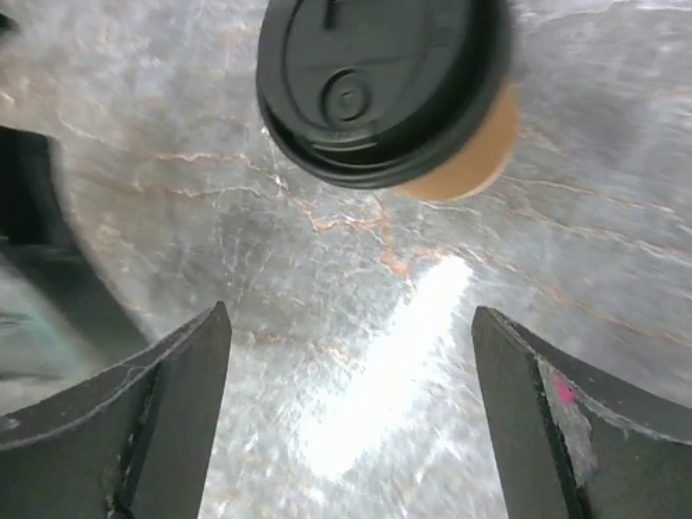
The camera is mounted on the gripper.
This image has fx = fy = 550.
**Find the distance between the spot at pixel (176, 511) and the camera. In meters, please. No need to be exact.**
0.11 m.

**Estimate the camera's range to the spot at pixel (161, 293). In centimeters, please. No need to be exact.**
32 cm.

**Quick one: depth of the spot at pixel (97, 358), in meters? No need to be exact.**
0.21 m.

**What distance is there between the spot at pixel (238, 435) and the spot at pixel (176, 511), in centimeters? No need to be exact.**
19 cm.

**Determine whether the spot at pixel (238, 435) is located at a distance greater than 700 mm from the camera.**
No.

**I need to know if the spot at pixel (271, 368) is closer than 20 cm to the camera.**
No.

